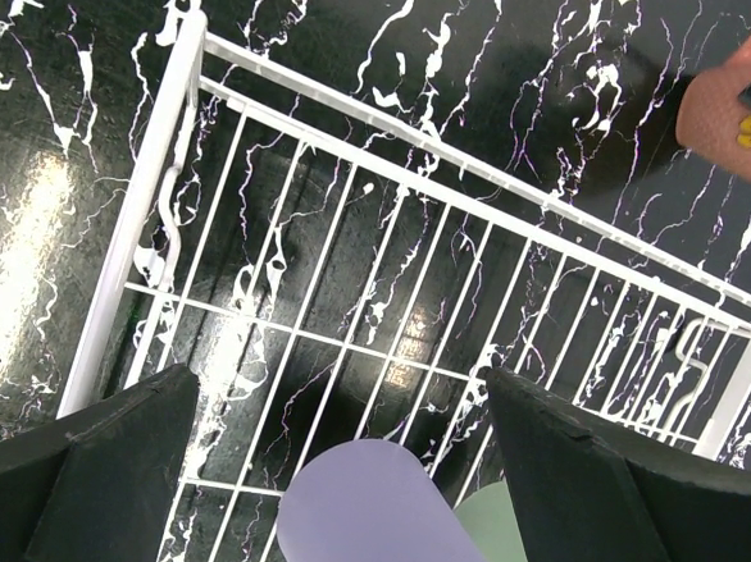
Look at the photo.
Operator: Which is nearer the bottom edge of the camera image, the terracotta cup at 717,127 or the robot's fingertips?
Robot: The robot's fingertips are closer to the bottom edge than the terracotta cup at 717,127.
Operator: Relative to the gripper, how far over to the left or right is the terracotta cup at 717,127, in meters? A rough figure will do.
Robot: My estimate is 0.22 meters right.
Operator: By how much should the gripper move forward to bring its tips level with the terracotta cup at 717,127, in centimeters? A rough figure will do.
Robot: Still 20 centimeters.
